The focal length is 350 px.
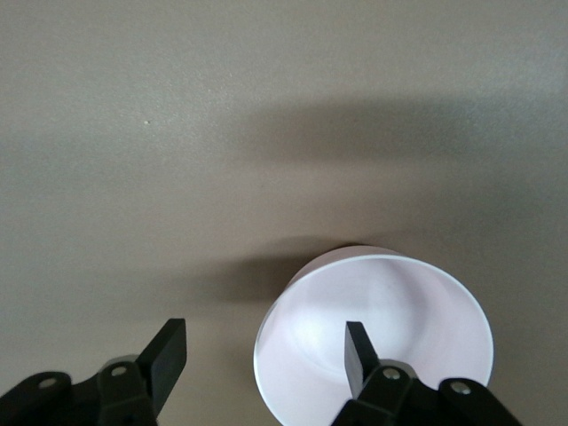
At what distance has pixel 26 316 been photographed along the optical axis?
8.41 inches

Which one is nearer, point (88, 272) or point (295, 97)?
point (295, 97)

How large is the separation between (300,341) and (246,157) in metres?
0.113

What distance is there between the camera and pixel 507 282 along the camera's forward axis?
0.656 ft

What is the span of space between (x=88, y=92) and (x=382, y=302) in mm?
199

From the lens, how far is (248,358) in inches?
8.57

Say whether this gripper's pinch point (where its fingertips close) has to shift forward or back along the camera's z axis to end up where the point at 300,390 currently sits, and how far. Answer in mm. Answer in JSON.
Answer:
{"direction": "forward", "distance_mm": 29}

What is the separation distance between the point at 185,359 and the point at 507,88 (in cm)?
20.5

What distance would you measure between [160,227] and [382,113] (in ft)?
0.451

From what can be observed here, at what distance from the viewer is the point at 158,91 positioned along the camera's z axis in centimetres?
17.8

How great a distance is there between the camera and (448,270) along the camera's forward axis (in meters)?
0.199

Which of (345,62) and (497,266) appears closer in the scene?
(345,62)

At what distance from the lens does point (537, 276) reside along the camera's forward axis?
0.651ft

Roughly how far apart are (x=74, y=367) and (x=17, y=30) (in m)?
0.199

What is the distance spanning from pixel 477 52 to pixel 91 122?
0.202 metres

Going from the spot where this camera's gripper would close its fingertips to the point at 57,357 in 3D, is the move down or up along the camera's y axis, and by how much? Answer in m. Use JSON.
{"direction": "down", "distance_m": 0.029}

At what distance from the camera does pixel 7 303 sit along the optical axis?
212mm

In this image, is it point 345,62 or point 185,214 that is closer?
point 345,62

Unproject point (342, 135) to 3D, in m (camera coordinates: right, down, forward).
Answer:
(0.029, -0.043, 0.181)

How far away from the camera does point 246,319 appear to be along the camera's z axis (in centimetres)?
21.1

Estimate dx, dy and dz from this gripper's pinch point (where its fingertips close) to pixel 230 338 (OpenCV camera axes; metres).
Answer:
(-0.025, 0.014, 0.050)

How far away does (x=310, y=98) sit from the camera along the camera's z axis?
0.177 meters

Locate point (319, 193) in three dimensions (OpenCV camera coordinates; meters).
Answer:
(0.018, -0.013, 0.189)

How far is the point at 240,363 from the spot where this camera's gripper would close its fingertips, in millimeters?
65

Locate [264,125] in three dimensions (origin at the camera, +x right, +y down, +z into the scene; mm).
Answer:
(-11, -48, 181)
